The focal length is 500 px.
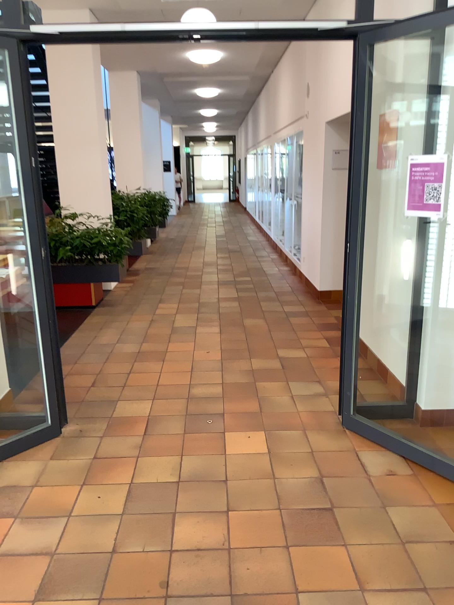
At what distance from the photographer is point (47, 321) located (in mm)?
3115

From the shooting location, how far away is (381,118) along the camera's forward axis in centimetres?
377

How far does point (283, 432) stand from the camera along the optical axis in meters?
3.11

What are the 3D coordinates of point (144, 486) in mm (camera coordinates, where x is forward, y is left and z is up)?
(2600, 422, -987)

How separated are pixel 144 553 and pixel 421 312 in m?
2.04

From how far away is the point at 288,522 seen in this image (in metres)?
2.32

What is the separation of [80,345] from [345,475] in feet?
9.34

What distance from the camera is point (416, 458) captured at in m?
2.73

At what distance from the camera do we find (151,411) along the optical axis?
3.40 m

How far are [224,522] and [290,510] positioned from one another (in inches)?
12.8

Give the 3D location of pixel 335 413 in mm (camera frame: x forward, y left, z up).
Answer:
(3305, -720, -773)

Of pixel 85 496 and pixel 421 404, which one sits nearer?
pixel 85 496

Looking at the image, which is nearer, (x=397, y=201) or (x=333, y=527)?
(x=333, y=527)

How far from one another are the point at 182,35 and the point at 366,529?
105 inches

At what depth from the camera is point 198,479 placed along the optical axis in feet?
8.71

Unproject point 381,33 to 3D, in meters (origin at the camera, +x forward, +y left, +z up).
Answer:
(2.62, -0.80, 1.37)

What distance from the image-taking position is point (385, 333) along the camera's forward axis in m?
3.99

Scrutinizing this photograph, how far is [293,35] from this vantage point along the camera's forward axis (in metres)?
2.76

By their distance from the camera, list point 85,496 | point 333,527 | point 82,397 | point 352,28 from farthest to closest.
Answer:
1. point 82,397
2. point 352,28
3. point 85,496
4. point 333,527

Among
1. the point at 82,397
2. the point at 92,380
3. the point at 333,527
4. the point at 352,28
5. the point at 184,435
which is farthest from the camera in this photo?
the point at 92,380

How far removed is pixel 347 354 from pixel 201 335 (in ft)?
6.41

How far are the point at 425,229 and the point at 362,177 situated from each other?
1.64 ft
